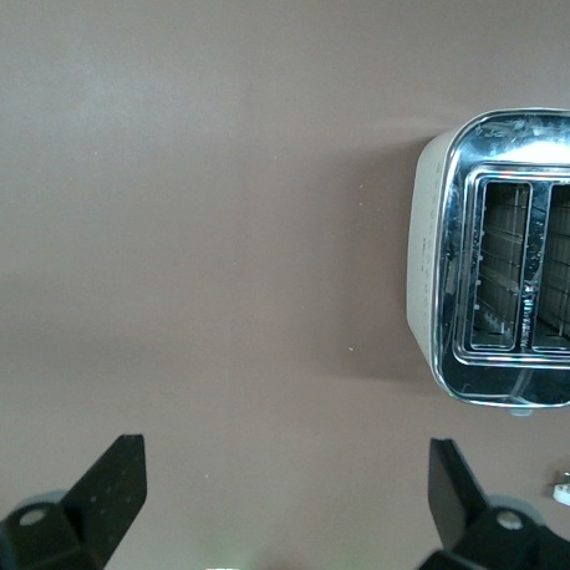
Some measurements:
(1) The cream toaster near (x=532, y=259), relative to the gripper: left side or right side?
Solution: right
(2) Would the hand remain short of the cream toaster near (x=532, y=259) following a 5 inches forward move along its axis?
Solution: yes
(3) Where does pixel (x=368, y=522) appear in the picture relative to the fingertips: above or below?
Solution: below
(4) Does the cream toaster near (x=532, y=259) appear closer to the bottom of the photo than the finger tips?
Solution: no
